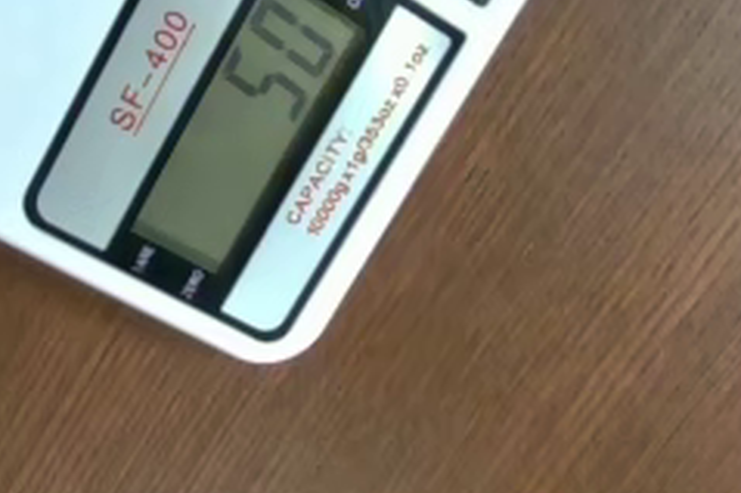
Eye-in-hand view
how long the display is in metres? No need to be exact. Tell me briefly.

Approximately 0.05 m.

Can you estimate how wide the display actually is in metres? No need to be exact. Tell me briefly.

Probably around 0.02 m.

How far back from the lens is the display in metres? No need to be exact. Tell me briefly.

It's 0.18 m away.

